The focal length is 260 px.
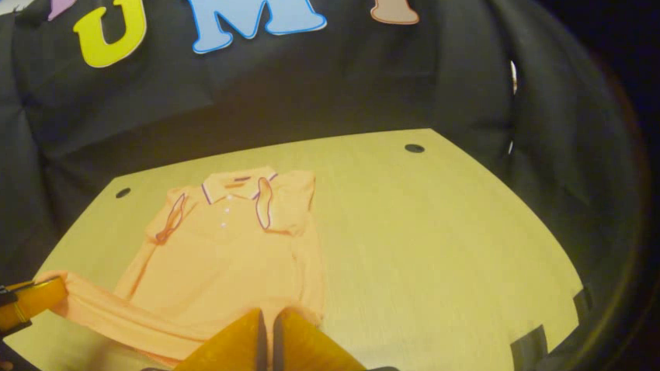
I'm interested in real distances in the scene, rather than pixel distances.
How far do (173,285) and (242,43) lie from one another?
623mm

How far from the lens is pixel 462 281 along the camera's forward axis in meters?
0.28

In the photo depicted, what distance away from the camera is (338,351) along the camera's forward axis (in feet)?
0.28

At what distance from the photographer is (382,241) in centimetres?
35.0

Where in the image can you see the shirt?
(228, 249)

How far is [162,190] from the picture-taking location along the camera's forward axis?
1.675 ft

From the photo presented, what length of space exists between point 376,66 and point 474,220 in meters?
0.50

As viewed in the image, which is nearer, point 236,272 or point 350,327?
point 350,327

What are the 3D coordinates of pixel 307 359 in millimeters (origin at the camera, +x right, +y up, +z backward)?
(-4, -78, -77)

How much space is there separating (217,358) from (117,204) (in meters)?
0.64

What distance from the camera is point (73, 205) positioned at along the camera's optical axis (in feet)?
1.98

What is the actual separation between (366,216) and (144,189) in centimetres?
56.5

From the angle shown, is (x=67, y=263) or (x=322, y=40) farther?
(x=322, y=40)

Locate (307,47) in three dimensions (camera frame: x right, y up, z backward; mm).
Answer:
(-32, 401, -547)

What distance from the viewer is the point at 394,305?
0.26 m

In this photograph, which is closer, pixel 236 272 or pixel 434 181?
pixel 236 272

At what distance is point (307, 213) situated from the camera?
0.41 meters

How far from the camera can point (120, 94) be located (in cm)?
48.8
